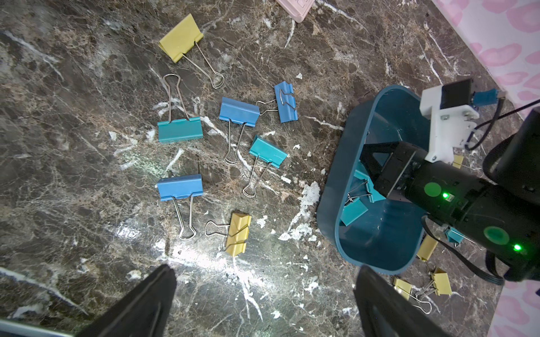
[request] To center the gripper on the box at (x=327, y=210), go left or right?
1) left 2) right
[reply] 2
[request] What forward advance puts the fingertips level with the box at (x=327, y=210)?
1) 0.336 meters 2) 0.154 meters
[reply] 2
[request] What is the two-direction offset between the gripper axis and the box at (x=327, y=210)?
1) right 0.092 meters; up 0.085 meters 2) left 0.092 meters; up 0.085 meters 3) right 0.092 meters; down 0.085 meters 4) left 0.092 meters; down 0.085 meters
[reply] 3
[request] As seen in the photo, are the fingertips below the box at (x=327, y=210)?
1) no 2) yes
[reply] 2
